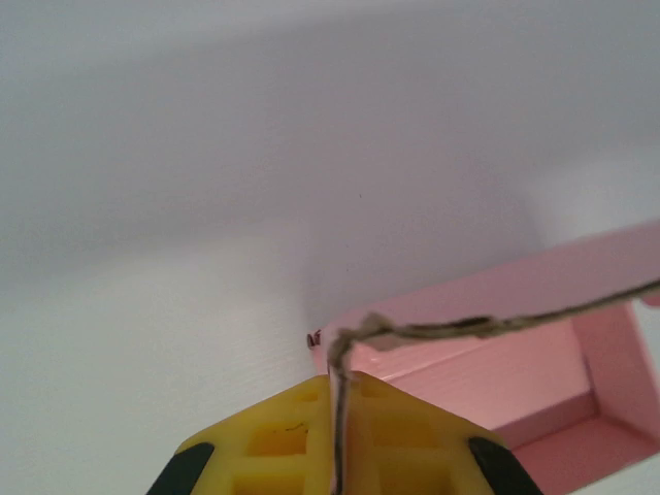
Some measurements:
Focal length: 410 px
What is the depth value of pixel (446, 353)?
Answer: Around 23 centimeters
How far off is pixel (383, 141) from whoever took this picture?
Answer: Around 25 centimeters
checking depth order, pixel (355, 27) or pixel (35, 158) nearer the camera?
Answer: Pixel (35, 158)
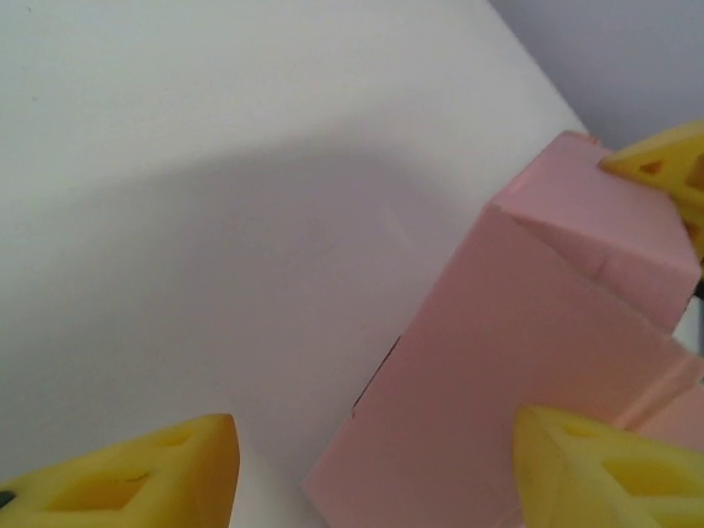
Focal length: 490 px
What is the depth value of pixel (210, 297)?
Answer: Around 18 centimeters
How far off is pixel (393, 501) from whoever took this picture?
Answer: Around 12 centimeters
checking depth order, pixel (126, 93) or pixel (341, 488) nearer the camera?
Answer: Pixel (341, 488)
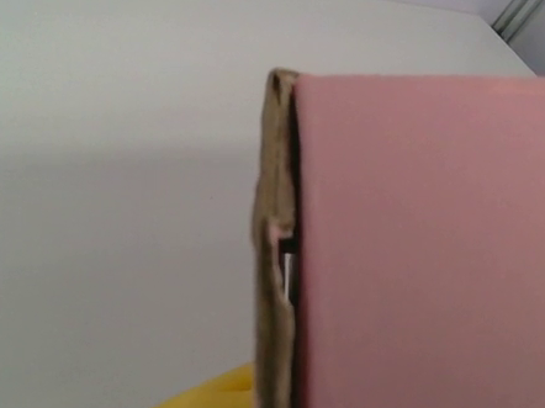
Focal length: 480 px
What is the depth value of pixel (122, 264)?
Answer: Around 26 centimeters
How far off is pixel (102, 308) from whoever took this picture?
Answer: Around 24 centimeters
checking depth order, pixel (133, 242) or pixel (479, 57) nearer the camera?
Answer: Pixel (133, 242)
